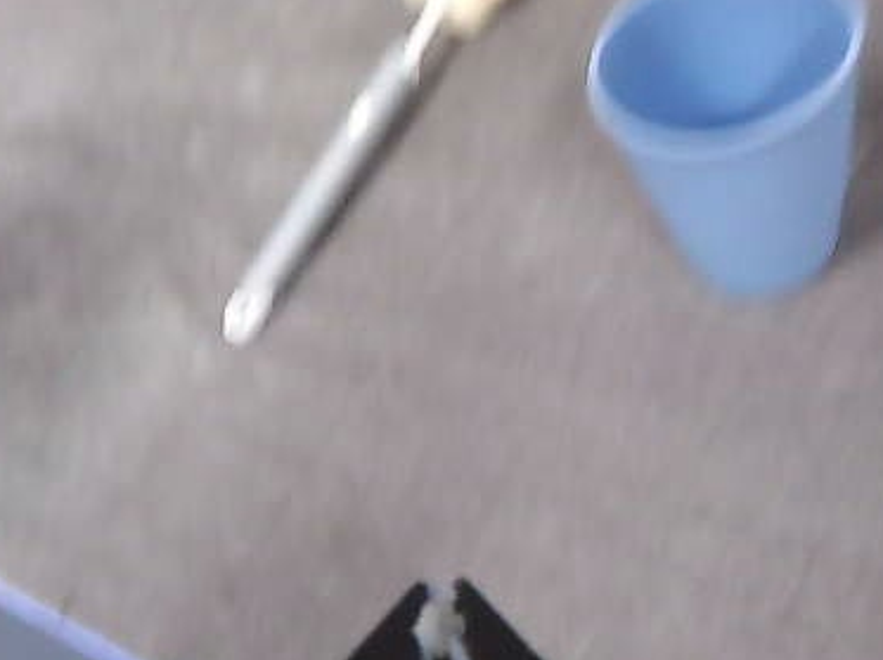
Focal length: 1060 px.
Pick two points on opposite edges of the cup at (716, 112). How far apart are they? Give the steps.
True size ~ 8.1 cm
Edge pixels: (590, 97), (851, 128)
Apparent size = sqrt((851 - 590)**2 + (128 - 97)**2) = 263 px
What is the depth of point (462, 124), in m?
0.505
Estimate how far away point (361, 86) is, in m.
0.544
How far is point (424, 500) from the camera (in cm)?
41.8
